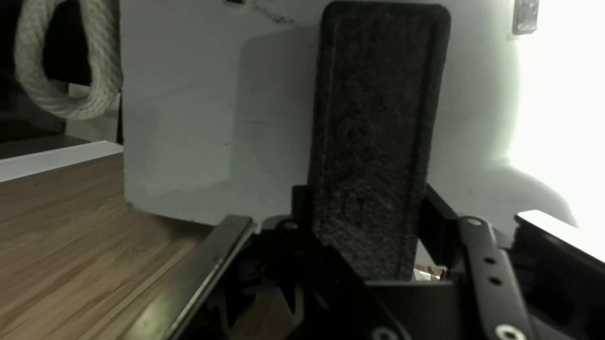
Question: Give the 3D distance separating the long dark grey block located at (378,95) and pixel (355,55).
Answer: roughly 18 mm

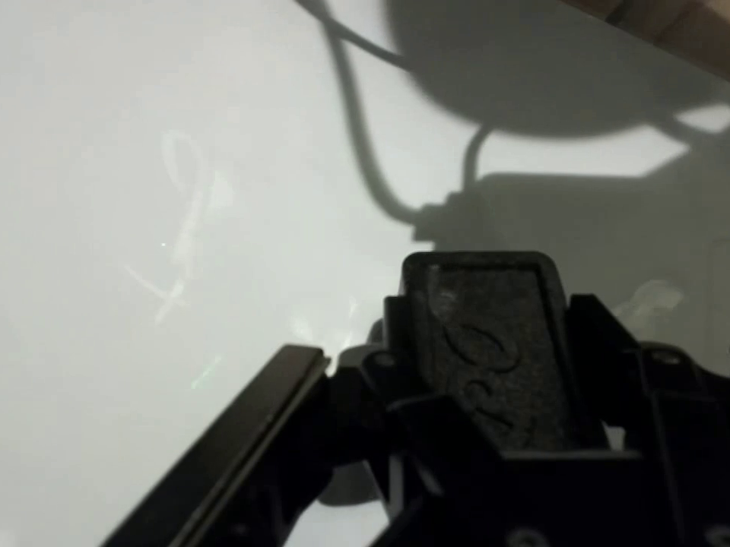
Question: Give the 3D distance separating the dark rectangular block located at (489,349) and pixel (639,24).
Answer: roughly 409 mm

